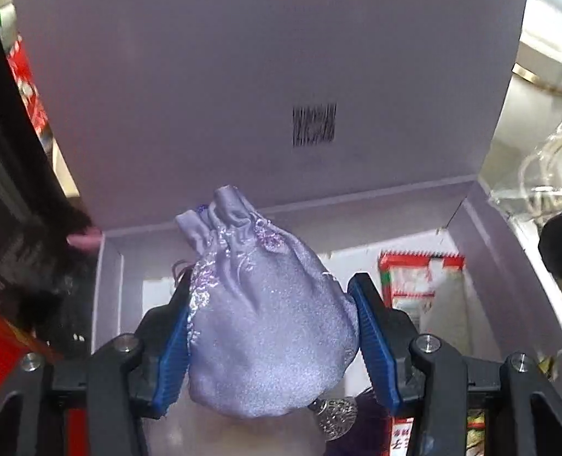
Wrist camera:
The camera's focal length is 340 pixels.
Between the surface at (436, 166) and the surface at (213, 17), the one closer to the camera is the surface at (213, 17).
From the lens, the surface at (474, 280) is about 19.7 centimetres away.
Given the surface at (313, 327) and the surface at (63, 303), the farther one from the lens is the surface at (63, 303).
The distance from the camera to the surface at (119, 80) comes out to 10.7 centimetres.
From where the picture was taken, the surface at (468, 30) is about 11.3 centimetres away.
